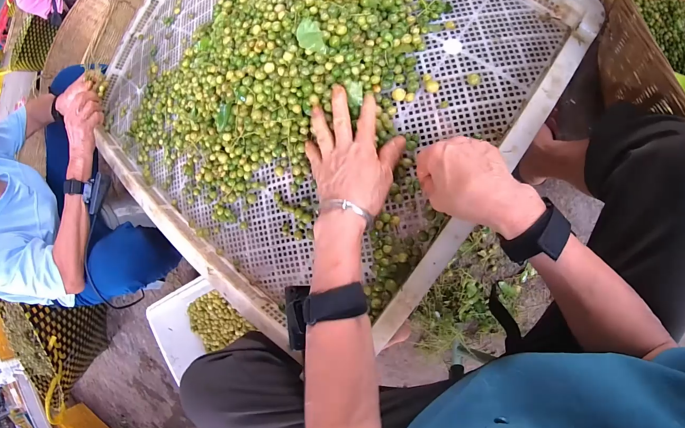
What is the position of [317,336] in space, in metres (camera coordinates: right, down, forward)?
(-0.025, 0.111, 0.283)

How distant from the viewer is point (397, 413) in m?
0.327

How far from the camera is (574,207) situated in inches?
21.72

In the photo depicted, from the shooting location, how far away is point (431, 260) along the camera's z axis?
0.335 meters

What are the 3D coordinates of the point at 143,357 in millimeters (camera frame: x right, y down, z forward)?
(-880, 582, 1108)

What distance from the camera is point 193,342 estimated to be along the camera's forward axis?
0.860m

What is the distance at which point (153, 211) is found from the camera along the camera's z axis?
48.4 centimetres

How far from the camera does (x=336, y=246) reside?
1.003 ft

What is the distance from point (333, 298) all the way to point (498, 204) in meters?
0.164

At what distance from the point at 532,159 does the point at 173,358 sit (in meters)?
1.003

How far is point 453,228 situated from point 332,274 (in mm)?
134

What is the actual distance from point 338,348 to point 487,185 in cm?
19.0

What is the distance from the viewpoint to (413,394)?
0.344 metres

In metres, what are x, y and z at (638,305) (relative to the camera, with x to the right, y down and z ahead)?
(0.242, 0.071, 0.178)

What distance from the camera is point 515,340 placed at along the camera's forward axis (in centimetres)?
32.2

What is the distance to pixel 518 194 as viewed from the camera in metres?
0.231
